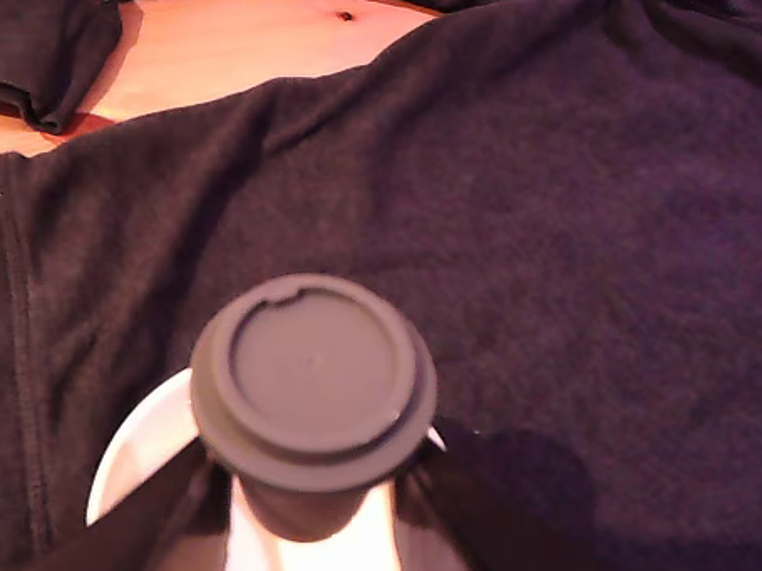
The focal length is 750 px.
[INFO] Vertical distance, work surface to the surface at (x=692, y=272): 0.0 inches.
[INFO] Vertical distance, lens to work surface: 9.6 inches.
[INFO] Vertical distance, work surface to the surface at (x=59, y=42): 0.9 inches.
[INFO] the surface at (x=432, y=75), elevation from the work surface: 0.6 inches.
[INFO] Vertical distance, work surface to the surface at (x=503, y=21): 1.0 inches.
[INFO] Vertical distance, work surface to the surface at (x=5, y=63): 1.0 inches.
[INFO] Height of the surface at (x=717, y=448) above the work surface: 0.0 inches.
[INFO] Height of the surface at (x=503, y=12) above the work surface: 1.0 inches.
